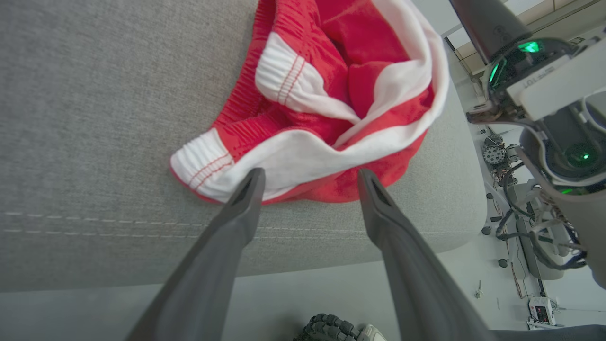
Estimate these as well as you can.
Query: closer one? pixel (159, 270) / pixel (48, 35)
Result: pixel (48, 35)
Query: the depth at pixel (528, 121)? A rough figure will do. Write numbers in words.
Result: one hundred thirty-one millimetres
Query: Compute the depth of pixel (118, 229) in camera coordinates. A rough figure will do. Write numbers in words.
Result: one hundred six millimetres
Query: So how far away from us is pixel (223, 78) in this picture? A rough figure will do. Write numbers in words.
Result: one hundred thirty-seven millimetres
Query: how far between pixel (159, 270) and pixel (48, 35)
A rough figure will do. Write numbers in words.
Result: one hundred seventeen millimetres
